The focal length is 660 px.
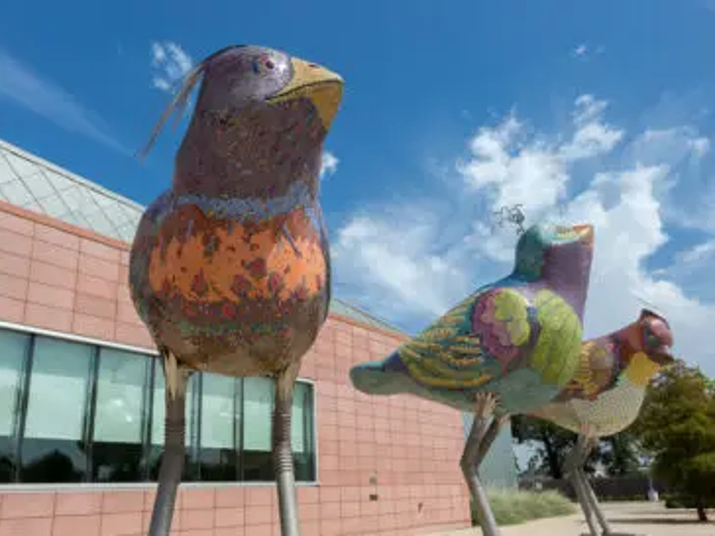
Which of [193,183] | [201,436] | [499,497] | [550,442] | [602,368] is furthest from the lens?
[550,442]

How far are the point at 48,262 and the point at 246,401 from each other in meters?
4.19

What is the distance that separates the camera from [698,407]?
1548 centimetres

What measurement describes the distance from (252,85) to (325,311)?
1255 mm

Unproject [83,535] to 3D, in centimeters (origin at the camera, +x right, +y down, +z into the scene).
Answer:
(-370, 361, 884)

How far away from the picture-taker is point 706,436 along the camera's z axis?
50.5ft

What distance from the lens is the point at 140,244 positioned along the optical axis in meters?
3.39

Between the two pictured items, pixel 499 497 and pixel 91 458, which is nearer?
pixel 91 458

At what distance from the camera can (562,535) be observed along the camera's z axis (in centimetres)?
1301

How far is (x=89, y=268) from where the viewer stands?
10028 mm

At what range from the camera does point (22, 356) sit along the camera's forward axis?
8.94 meters

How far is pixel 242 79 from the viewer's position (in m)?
2.95

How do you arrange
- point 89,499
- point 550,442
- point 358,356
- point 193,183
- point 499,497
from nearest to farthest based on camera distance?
1. point 193,183
2. point 89,499
3. point 358,356
4. point 499,497
5. point 550,442

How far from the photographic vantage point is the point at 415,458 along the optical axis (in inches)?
603

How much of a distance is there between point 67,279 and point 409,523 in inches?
358

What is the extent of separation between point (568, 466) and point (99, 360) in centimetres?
680

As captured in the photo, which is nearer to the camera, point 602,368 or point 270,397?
point 602,368

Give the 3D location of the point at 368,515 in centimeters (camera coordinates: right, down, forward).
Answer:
(21, 501, 1337)

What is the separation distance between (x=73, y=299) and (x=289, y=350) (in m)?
7.31

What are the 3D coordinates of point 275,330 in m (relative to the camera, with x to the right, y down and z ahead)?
(-0.41, 0.31, 3.27)

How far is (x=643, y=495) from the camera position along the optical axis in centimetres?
3213

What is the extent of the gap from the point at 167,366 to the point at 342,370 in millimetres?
10399

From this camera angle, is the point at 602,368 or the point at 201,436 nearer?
the point at 602,368
